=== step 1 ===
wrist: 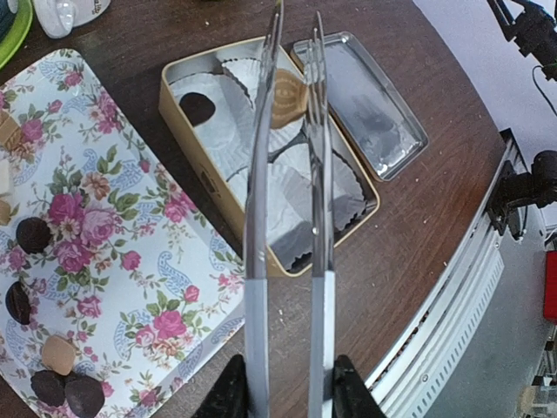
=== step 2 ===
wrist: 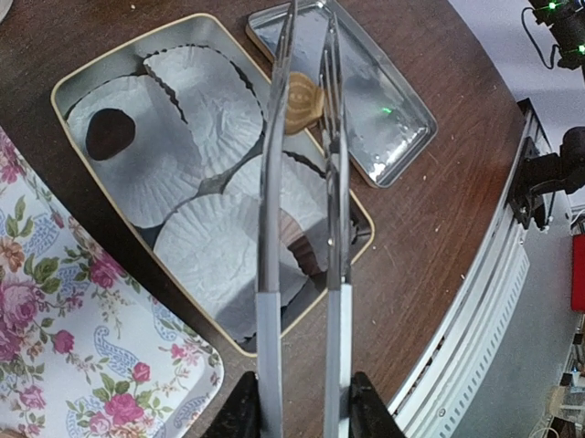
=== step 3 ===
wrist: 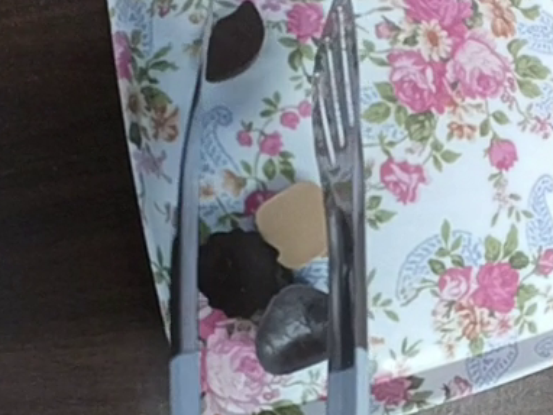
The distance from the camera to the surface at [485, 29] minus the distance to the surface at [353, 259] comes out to ten centimetres.
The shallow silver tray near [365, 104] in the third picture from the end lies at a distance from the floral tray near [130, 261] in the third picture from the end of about thirty-one centimetres.
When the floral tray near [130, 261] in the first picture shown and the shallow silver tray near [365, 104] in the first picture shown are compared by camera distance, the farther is the shallow silver tray.
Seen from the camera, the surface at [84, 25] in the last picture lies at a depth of seventeen centimetres.
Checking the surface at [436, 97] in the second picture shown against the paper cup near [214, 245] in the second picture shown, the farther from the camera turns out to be the surface at [436, 97] in the second picture shown.
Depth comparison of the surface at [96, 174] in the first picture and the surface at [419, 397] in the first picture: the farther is the surface at [419, 397] in the first picture.
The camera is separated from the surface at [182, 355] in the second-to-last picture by eighteen centimetres.
